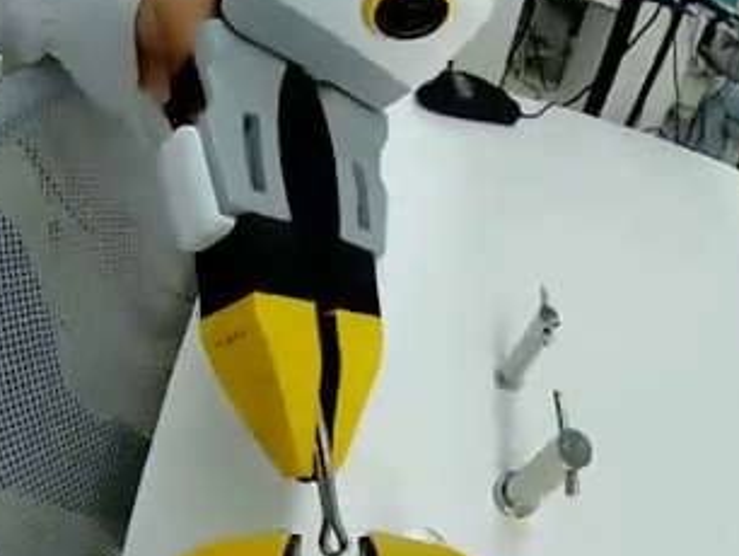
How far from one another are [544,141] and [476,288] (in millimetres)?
244

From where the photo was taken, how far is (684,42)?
1685mm

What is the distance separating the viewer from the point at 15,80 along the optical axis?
201mm

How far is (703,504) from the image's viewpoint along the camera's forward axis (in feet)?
0.844

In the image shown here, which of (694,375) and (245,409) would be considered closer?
(245,409)

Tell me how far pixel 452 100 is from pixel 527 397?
0.316 m

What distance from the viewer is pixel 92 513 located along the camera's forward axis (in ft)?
0.719

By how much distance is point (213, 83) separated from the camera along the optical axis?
0.128m

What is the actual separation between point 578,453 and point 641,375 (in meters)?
0.154

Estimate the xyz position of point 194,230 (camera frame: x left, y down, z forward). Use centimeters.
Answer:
(4.3, -1.2, 12.3)

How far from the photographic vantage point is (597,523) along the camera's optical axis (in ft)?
0.797

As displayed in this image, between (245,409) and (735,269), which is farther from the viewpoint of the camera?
(735,269)

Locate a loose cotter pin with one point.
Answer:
[329, 501]

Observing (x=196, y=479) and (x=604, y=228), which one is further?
(x=604, y=228)

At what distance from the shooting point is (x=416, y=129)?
0.470 m

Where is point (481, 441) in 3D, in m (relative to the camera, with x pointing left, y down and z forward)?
(-0.064, 0.088, 0.269)

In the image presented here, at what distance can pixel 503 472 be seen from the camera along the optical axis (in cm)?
25.6

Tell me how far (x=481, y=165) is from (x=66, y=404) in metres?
0.378
